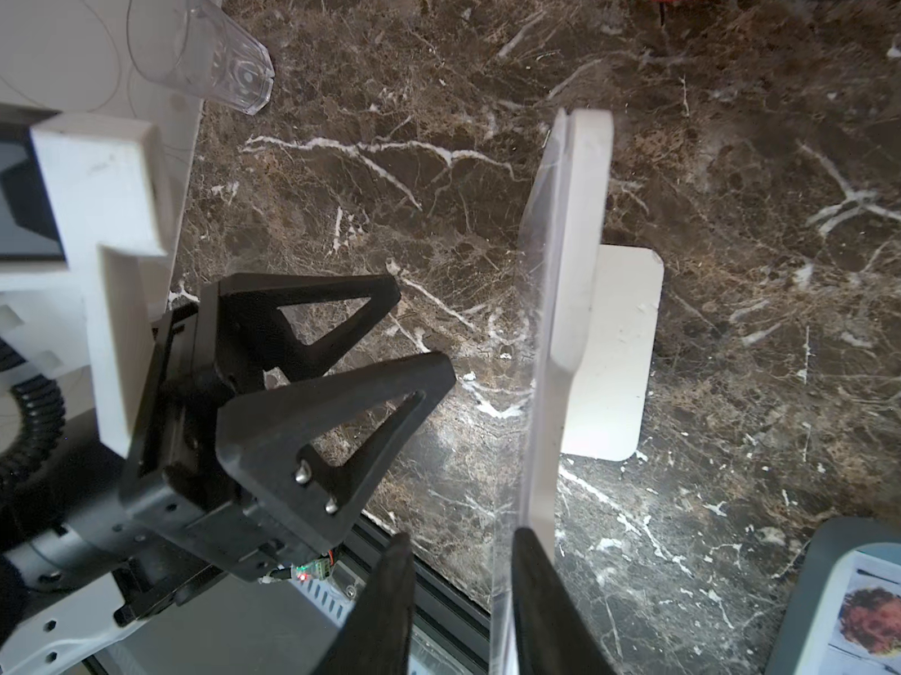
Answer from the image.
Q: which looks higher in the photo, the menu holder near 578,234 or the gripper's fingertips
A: the menu holder near 578,234
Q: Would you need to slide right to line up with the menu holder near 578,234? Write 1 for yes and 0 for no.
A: 1
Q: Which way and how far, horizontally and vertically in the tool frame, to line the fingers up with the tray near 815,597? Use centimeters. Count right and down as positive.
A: (20.8, 14.1)
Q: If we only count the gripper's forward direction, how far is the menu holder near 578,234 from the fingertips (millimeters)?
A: 28
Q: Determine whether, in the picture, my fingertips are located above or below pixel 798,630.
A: above
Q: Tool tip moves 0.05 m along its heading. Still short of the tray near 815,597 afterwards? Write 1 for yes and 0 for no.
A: 1
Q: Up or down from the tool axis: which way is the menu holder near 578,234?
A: up
